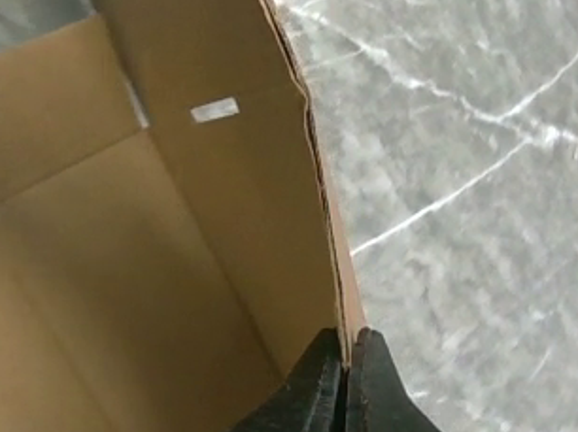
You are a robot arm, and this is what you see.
Question: How far back from the lens is point (x=97, y=195), in cm? Just the number.
Answer: 24.4

Question: Distance of point (x=339, y=425) from camera < 15 cm?
Answer: Yes.

Question: Estimate how far from the lens point (x=119, y=380) is. Use cm. Just the number.
Answer: 24.9

Question: Determine whether point (x=560, y=204) is positioned farther from the camera than point (x=91, y=282).
Answer: Yes.

Question: Work out how far point (x=119, y=380) is from point (x=91, y=282). Use cm. Just the number.
Answer: 3.4

